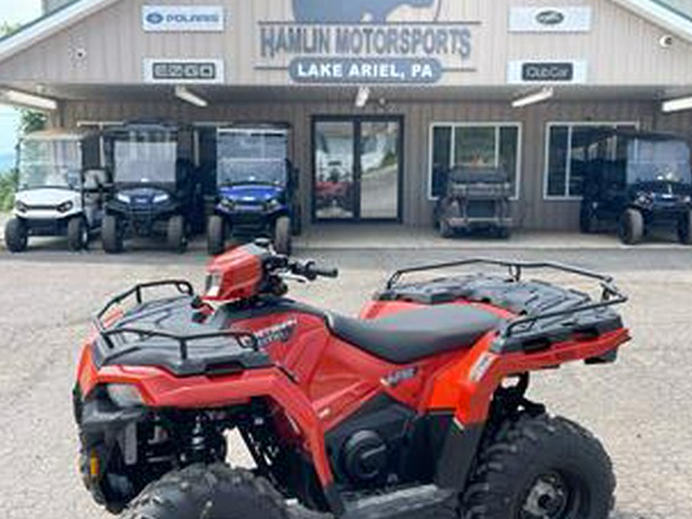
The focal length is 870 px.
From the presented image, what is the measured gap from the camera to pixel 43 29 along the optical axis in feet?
47.6

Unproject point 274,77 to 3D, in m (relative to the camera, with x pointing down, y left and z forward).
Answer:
(-3.13, 1.23, 15.15)

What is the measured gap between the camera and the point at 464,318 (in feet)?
12.3

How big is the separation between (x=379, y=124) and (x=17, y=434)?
15357 mm

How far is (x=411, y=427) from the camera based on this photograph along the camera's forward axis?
142 inches

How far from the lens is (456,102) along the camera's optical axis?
19786mm

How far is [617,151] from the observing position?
17.4 m

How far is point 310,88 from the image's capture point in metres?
16.3

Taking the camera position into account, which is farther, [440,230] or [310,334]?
[440,230]

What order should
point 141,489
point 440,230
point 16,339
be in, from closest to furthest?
point 141,489 → point 16,339 → point 440,230

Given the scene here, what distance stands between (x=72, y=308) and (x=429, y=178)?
1173 cm

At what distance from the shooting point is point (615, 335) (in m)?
3.83

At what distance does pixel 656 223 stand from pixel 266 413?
1533 cm

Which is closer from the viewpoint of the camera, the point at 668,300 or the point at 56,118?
the point at 668,300

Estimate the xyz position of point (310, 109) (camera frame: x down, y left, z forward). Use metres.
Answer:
(-3.38, 0.82, 19.82)

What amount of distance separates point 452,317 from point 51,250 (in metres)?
12.7

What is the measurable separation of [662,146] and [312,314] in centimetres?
1492

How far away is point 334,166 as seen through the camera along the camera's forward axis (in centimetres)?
2012

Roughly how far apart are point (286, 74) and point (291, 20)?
910 mm

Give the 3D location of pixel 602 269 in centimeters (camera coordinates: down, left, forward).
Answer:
(16, -379, 1301)

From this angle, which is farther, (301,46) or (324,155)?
(324,155)

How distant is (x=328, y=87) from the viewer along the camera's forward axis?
1582 cm

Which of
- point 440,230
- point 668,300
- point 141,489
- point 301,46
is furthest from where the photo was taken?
point 440,230
